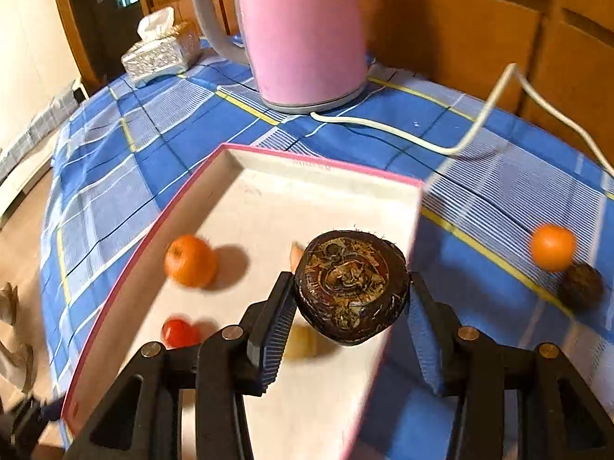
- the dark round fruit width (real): 45 millimeters
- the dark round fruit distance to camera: 102 millimeters
